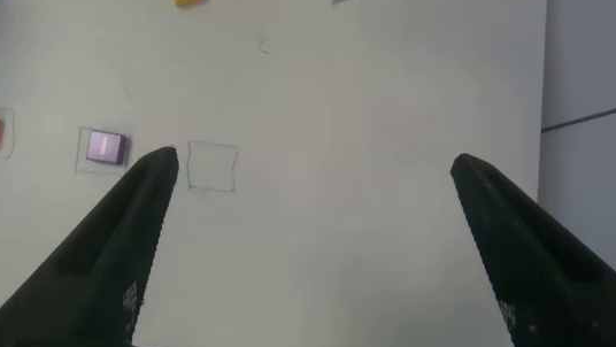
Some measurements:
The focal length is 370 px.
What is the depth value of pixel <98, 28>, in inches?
Depth: 14.7 inches.
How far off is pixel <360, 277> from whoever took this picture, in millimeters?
Its depth is about 391 millimeters.
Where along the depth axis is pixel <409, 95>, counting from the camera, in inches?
16.4 inches.
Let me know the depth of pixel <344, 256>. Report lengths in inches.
Around 15.4 inches.
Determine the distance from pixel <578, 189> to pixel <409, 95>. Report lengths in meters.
Roughly 0.202 meters in a straight line.
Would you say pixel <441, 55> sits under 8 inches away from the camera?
No
